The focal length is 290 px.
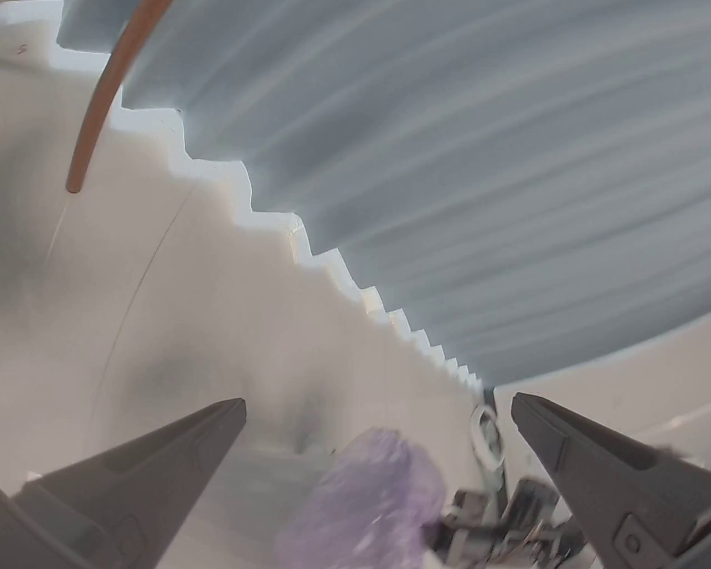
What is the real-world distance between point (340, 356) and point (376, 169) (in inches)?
20.47

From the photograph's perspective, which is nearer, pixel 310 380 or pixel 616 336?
pixel 310 380

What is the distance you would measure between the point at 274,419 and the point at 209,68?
28.10 inches

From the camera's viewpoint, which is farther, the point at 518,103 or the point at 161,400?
the point at 518,103

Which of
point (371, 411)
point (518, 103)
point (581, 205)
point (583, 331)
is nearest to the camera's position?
point (518, 103)

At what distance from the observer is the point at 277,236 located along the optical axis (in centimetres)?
75.5

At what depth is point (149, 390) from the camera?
1.269ft

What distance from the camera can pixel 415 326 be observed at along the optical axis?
1228mm

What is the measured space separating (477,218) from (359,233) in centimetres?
31.8

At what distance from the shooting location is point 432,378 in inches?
52.64

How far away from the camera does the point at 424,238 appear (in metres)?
0.795

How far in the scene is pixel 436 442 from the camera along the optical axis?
1.167 metres

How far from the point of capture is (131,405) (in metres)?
0.355

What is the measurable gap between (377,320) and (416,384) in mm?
350

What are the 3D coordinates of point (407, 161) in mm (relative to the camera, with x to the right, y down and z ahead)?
(118, -283, 619)

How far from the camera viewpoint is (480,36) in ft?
1.196

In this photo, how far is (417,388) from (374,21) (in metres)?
1.205

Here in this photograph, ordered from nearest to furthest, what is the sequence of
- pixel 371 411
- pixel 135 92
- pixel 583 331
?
pixel 135 92, pixel 371 411, pixel 583 331

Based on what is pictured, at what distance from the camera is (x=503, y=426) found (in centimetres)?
188.7

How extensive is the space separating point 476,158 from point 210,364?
68.2cm

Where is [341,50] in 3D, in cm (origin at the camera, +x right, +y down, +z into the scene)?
(-2.7, -36.7, 36.9)

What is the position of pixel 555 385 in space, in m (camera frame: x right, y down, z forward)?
(1.445, 0.770, 1.775)

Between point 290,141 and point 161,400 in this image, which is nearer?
point 161,400
